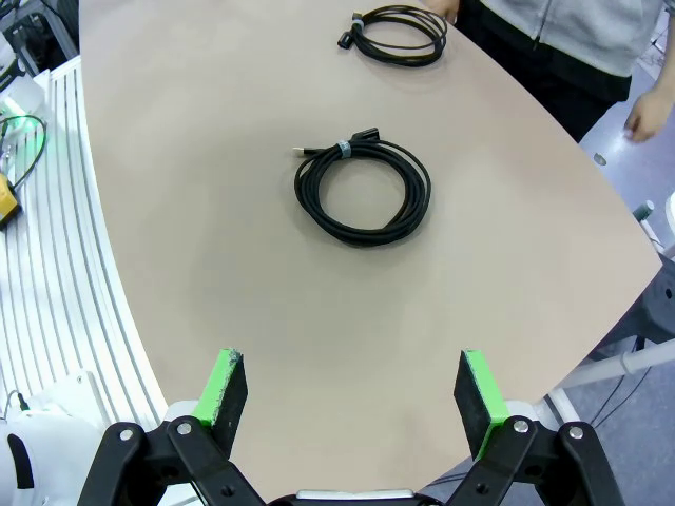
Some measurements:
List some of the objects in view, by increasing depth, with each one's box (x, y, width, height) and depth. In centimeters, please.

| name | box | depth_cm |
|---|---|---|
| coiled black cable | [294, 129, 137, 118] | 41.5 |
| coiled black cable | [338, 5, 110, 62] | 52.7 |

